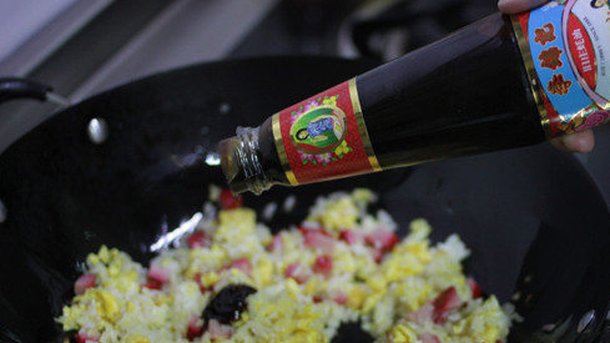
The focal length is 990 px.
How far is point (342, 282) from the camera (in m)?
0.53
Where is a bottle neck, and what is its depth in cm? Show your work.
Pixel: (243, 162)
Endpoints: (237, 129), (252, 192)
Size in the image = √((252 - 237)² + (192 - 129)²) = 65 px
True size ≈ 2.9 cm
Depth = focal length × true size / size in the image = 990 × 2.9 / 65 = 44.2 cm
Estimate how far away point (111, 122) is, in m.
0.53
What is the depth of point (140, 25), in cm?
63.6
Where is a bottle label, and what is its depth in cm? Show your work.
Pixel: (324, 137)
Endpoints: (281, 161), (362, 116)
Size in the image = √((362 - 281)² + (161 - 116)²) = 93 px
True size ≈ 4.0 cm
Depth = focal length × true size / size in the image = 990 × 4.0 / 93 = 42.6 cm
